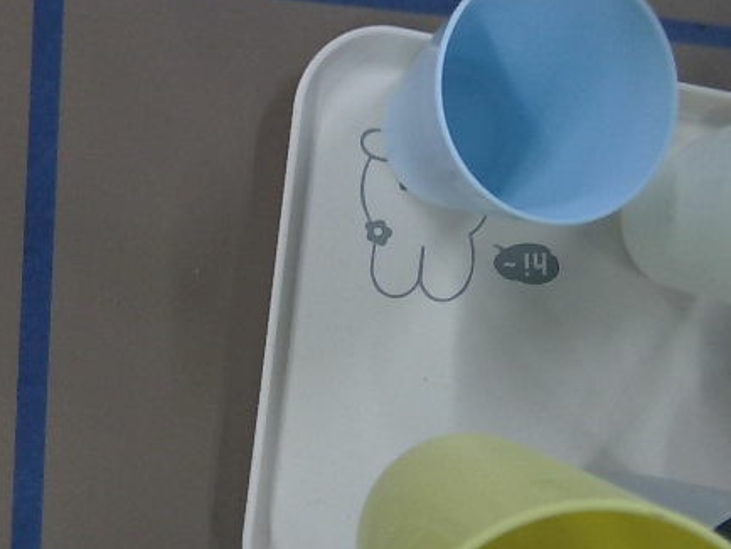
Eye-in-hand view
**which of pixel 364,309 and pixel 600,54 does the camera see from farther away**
Probably pixel 364,309.

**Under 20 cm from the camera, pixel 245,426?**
No.

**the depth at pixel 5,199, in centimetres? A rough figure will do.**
26 cm, roughly.

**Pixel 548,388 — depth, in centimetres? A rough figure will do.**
It's roughly 32 cm from the lens.

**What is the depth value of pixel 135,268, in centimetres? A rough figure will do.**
Looks like 27 cm.

